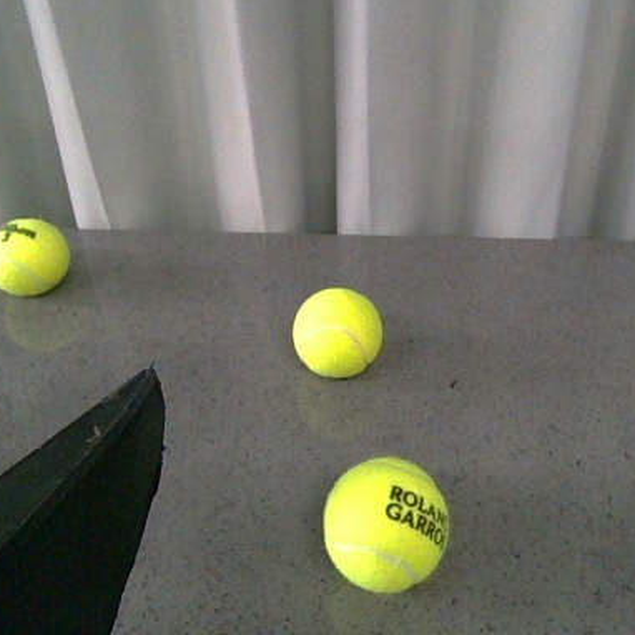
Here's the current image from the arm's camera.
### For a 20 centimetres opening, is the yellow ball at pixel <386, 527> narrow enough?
Yep.

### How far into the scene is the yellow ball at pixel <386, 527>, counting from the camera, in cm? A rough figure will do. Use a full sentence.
Judging by eye, the yellow ball at pixel <386, 527> is 33 centimetres from the camera.

